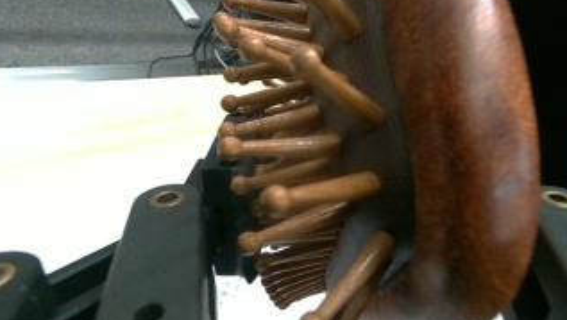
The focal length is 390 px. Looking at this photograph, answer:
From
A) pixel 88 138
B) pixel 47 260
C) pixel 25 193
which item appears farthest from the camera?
pixel 88 138

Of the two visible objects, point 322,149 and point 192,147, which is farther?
point 192,147

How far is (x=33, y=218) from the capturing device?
0.27 m

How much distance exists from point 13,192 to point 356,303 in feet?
0.93

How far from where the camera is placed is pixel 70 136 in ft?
1.11

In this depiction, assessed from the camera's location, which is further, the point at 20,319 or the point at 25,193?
the point at 25,193

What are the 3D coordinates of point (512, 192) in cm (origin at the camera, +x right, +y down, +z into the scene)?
(3.3, 0.5, 5.3)

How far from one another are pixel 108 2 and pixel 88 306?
162.4 centimetres

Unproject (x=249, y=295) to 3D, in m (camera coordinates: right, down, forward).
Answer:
(-0.025, 0.104, 0.297)

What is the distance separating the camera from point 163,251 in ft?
0.23

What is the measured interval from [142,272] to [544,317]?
72 mm

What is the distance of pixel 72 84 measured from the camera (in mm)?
376

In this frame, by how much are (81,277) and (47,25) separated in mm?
1418

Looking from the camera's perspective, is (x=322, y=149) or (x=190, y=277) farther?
(x=322, y=149)

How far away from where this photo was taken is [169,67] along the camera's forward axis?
1404 millimetres

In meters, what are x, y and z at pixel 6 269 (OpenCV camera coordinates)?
(-0.047, 0.019, 0.069)

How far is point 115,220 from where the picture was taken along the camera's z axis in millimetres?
292

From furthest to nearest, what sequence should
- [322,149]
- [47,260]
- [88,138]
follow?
[88,138] → [47,260] → [322,149]

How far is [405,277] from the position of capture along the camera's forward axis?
67 millimetres

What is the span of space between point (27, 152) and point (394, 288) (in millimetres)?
322

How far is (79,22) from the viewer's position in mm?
1332

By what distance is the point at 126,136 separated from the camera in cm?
36.3

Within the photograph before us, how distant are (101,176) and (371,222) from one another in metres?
0.28
